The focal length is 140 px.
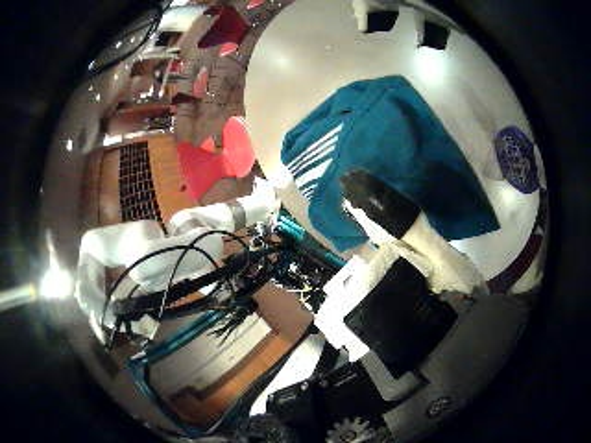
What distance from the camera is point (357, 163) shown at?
137 millimetres

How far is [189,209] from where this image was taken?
304 millimetres

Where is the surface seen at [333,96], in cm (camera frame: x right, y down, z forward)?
(6.0, -19.0, 17.2)

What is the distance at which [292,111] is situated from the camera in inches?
10.82

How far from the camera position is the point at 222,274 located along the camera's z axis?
0.848 feet

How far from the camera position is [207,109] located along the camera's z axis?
5.640 feet

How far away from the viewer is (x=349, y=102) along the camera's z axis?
15.6 centimetres

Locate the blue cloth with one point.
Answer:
(398, 157)

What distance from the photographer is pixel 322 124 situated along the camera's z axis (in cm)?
13.4

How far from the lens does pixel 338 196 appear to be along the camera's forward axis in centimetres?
18.2

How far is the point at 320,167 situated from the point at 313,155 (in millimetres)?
17

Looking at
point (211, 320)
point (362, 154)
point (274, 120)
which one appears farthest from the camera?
point (211, 320)

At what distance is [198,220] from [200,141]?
2718 mm

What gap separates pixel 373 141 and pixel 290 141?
0.395 feet

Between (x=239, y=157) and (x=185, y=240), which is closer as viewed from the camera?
(x=185, y=240)

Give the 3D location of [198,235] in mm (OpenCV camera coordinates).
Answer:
(-186, 33, 239)

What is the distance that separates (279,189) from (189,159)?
0.948m

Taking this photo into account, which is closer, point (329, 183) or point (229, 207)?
point (329, 183)
